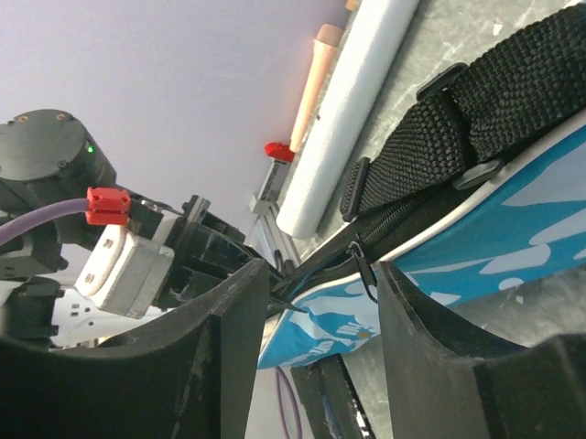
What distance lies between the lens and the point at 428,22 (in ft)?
1.51

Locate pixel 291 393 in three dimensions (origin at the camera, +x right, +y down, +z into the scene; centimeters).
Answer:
(-0.1, 28.4, 65.2)

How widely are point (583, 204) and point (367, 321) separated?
191 millimetres

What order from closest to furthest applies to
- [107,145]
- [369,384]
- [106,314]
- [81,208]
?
1. [81,208]
2. [369,384]
3. [106,314]
4. [107,145]

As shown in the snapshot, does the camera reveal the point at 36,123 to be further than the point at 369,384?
No

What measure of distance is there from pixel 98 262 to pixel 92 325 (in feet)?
1.15

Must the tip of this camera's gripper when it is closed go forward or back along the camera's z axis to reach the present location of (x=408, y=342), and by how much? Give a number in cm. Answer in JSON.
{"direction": "back", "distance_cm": 7.1}

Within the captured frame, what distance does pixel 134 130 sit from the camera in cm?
71.8

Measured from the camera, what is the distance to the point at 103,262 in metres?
0.22

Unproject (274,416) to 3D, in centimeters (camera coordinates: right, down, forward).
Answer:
(-3.1, 34.7, 70.5)

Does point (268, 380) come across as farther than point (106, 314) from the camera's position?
Yes

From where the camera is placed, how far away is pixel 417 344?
71 millimetres

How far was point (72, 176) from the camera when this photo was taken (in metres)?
0.26

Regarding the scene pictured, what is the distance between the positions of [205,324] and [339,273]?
16.1 centimetres

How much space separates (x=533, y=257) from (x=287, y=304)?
182 millimetres

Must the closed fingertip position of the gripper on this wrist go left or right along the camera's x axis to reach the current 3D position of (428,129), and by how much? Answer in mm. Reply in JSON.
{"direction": "right", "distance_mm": 38}

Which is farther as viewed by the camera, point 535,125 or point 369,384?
point 369,384

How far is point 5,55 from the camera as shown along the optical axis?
60.9 cm

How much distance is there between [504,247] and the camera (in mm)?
184

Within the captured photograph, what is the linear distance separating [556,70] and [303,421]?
61.4 centimetres

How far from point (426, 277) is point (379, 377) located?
0.29 metres

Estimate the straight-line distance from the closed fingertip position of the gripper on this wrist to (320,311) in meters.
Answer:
0.17

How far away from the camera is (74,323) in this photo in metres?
0.52

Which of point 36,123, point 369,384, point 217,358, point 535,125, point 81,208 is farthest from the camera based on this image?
point 369,384

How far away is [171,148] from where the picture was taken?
0.76 meters

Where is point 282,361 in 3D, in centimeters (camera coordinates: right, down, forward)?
(-1.0, 15.2, 42.9)

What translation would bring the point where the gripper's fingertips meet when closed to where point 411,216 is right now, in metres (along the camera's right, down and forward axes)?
(0.041, -0.019, 0.022)
